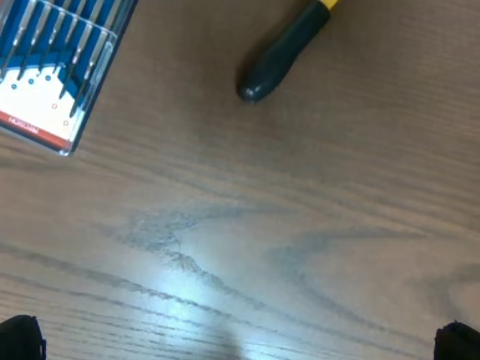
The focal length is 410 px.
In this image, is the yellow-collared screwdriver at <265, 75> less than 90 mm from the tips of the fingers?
Nope
